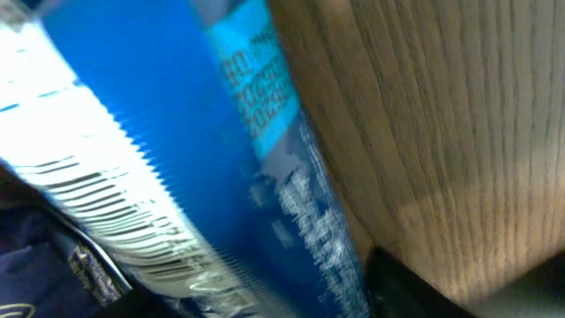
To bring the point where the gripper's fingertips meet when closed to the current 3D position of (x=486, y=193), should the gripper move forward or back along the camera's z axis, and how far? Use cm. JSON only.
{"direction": "forward", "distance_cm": 2.7}

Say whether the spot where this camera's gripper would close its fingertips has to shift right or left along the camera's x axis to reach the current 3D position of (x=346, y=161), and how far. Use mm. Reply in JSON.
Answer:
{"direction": "right", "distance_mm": 21}

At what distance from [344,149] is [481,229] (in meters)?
0.094

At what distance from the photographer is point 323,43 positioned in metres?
0.073

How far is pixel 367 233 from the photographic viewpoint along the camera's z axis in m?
0.118

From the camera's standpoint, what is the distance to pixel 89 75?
0.040m

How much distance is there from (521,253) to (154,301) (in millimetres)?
188

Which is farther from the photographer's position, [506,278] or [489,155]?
[506,278]

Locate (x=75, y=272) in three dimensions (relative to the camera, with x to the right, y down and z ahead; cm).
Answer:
(-5.2, 2.8, 7.0)

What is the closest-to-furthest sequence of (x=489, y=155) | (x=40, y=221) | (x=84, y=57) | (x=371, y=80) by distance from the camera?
(x=84, y=57) < (x=40, y=221) < (x=371, y=80) < (x=489, y=155)

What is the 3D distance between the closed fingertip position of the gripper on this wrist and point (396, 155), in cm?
5.3

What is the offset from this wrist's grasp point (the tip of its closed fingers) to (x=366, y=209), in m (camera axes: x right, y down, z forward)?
(0.032, -0.014, 0.015)

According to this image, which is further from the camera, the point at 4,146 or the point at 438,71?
the point at 438,71

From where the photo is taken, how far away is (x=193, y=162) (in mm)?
48

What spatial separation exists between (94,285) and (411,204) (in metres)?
0.110

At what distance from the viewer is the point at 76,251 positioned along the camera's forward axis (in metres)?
0.066

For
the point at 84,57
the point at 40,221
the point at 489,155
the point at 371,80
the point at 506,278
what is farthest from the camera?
the point at 506,278

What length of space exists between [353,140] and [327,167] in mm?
12

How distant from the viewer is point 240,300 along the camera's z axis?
0.208ft

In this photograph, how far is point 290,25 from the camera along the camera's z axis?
69 millimetres

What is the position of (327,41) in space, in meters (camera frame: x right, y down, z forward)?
(0.011, -0.030, 0.073)

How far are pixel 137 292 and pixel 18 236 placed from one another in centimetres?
2.7

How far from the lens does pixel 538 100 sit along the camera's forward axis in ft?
0.328

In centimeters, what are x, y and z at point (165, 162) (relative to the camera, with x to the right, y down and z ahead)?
(-2.0, 0.1, 4.7)

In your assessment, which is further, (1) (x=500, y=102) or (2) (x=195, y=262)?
(1) (x=500, y=102)

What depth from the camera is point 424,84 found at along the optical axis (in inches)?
3.40
